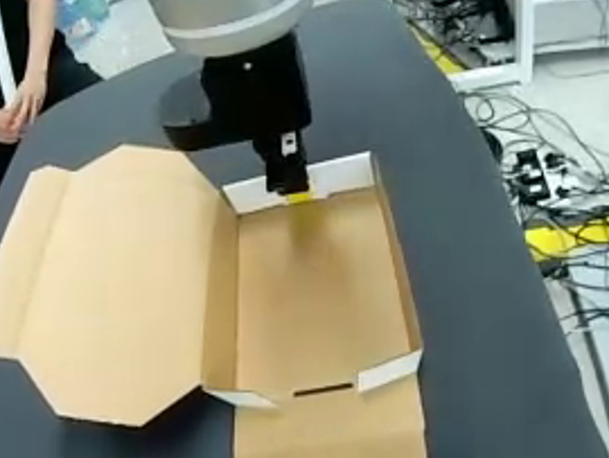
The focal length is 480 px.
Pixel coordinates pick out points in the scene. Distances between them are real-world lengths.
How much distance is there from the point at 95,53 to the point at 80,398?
135.45 inches

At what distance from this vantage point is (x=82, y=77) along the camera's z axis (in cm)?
117.7

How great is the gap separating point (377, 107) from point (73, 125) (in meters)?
0.499

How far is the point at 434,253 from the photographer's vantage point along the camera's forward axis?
0.375 metres

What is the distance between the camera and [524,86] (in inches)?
64.37

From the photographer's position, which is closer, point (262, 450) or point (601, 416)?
point (262, 450)

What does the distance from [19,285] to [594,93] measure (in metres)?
1.891

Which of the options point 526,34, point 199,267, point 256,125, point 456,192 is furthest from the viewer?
point 526,34

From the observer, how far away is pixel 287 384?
1.100 ft

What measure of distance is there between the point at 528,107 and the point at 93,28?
3307 millimetres

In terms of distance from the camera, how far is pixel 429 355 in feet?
1.060

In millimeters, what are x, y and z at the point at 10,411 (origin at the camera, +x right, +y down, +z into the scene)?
(-300, 174, 390)

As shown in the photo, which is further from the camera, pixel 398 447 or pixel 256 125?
pixel 256 125

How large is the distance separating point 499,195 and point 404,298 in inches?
5.31

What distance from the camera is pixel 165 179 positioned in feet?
1.353

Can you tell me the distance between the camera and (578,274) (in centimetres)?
101.7

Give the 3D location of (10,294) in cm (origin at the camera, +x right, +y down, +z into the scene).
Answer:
(-22.5, 4.3, 31.3)

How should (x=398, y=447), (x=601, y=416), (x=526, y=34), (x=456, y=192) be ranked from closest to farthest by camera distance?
(x=398, y=447)
(x=456, y=192)
(x=601, y=416)
(x=526, y=34)

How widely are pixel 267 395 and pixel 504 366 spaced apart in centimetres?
17.4

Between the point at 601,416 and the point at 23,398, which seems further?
the point at 601,416

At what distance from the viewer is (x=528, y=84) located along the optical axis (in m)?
1.636

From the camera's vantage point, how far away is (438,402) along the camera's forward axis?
0.982 ft

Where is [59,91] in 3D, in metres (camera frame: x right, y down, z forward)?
(-0.640, -0.389, 1.119)
